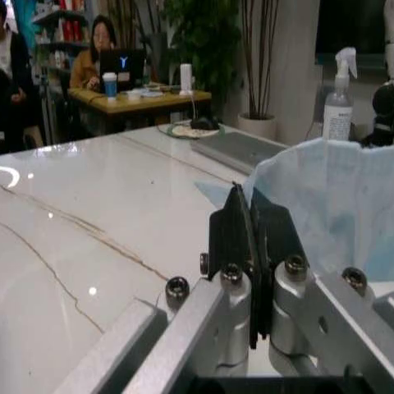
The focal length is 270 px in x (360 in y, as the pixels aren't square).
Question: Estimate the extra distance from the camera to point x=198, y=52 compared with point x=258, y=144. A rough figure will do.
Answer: 1.9 metres.

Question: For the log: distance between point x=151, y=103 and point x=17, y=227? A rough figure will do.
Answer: 1.3 metres.

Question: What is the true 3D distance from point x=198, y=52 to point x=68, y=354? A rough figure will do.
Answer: 2.7 metres.

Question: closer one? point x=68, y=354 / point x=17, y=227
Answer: Point x=68, y=354.

